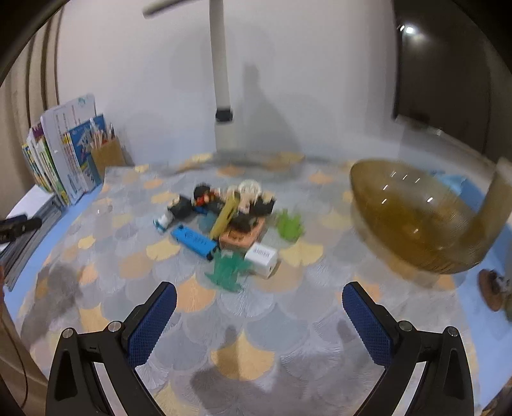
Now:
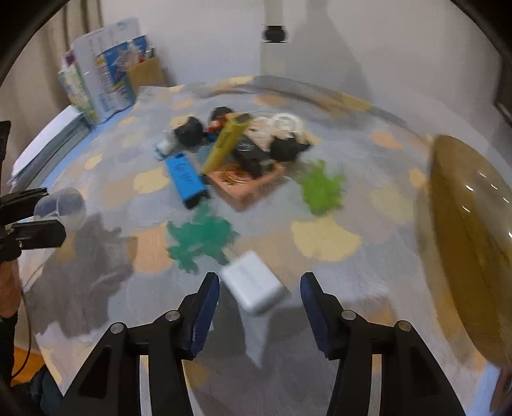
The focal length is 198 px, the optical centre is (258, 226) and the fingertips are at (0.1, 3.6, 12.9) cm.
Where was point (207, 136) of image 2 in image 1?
[194, 209]
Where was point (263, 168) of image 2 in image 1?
[251, 224]
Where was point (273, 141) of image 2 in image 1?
[250, 205]
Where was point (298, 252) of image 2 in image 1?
[290, 266]
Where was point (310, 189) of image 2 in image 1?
[283, 229]
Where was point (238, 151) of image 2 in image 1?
[233, 217]
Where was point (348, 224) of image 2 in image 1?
[312, 241]
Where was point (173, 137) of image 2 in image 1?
[169, 213]
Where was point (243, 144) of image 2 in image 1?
[235, 212]
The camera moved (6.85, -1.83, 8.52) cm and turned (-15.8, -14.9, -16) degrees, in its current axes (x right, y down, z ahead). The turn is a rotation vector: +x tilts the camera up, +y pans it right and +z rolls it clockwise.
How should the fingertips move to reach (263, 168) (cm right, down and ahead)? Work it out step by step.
In image 1: (251, 224)
Lens distortion: small
Corrected for the turn = (251, 224) rotated by (15.8, 14.9, 16) degrees = (313, 173)
Parallax in x = 313 - 263 = 50 px
Pixels from centre = 313 - 258 = 55 px
Depth = (focal length × move right - pixels from centre × move ahead) / parallax = (198 × 6.85 - 55 × 8.52) / 50 = (1356.3 - 468.6) / 50 = 887.7 / 50 = 17.8 cm
Right of the camera ≈ 0.5 cm
Down from the camera ≈ -5.4 cm
Offset = (right, down, depth) - fingertips = (0.5, -5.4, 17.8) - (0.1, 3.6, 12.9) = (0.4, -9.0, 4.9) cm
Would the fingertips close on that exact spot? no
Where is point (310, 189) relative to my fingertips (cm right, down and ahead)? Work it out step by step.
In image 1: (283, 229)
Lens distortion: small
Corrected for the turn = (283, 229) rotated by (15.8, 14.9, 16) degrees = (346, 187)
Parallax in x = 346 - 310 = 36 px
Pixels from centre = 346 - 258 = 88 px
Depth = (focal length × move right - pixels from centre × move ahead) / parallax = (198 × 6.85 - 88 × 8.52) / 36 = (1356.3 - 749.76) / 36 = 606.54 / 36 = 16.8 cm
Right of the camera ≈ 4.6 cm
Down from the camera ≈ -3.2 cm
Offset = (right, down, depth) - fingertips = (4.6, -3.2, 16.8) - (0.1, 3.6, 12.9) = (4.5, -6.8, 3.9) cm
Would the fingertips close on that exact spot? no
